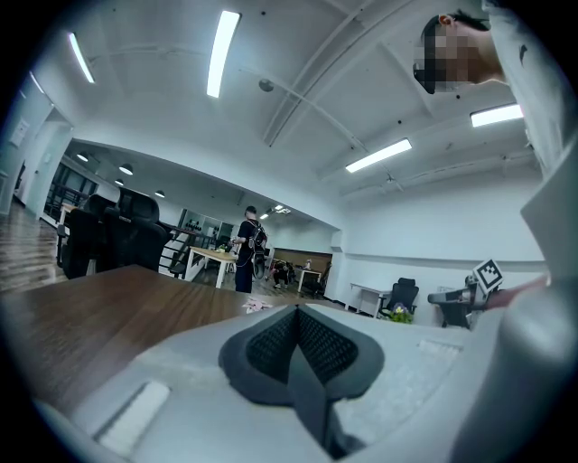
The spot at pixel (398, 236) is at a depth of 2.5 m.
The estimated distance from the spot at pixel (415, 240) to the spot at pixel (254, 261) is 3.0 m.
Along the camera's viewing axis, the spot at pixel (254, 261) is 2.0 m out.
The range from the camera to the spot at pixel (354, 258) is 3.5 m.
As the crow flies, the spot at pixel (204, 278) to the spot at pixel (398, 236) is 4.5 m.
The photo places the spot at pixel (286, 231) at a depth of 6.1 m.
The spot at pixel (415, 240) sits 2.1 m from the camera.
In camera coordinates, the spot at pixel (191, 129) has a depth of 2.0 m.
